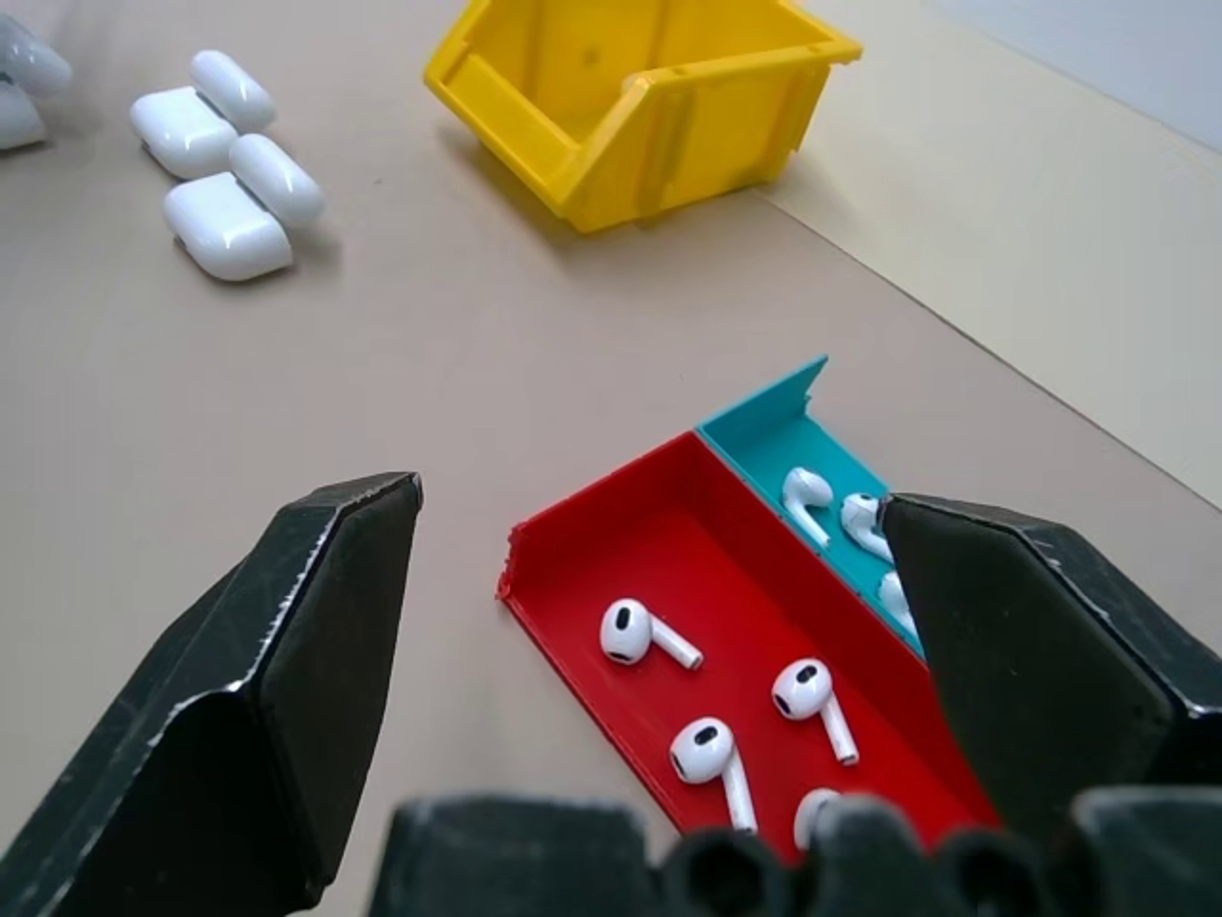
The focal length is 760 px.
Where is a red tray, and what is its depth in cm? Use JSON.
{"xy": [669, 533], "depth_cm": 25.6}
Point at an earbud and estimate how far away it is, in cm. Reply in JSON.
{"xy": [631, 629], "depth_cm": 22.1}
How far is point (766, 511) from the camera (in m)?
0.24
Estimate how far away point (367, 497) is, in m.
0.08
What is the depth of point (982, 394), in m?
0.33
